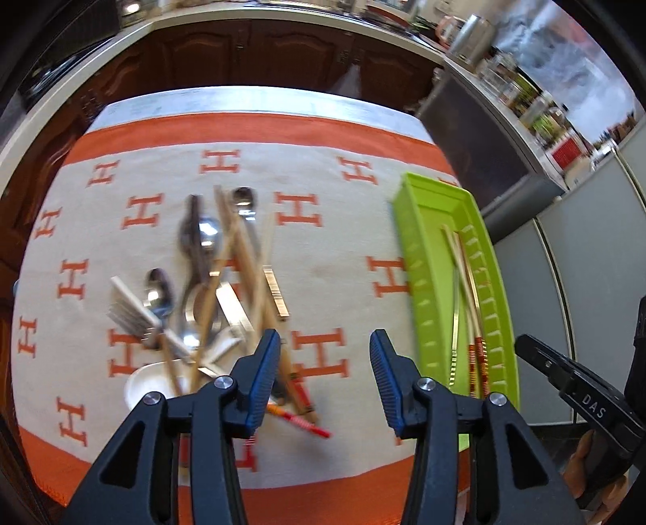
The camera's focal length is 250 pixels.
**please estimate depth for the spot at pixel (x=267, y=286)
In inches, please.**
About 8.5 in

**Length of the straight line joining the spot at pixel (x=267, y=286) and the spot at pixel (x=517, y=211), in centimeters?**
About 71.3 cm

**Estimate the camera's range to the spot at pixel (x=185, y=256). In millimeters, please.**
About 208 mm

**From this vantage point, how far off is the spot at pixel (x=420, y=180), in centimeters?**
About 27.0 cm

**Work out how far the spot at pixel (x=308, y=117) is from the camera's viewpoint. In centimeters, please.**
About 32.8 cm

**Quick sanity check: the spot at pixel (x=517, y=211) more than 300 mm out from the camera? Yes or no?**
Yes

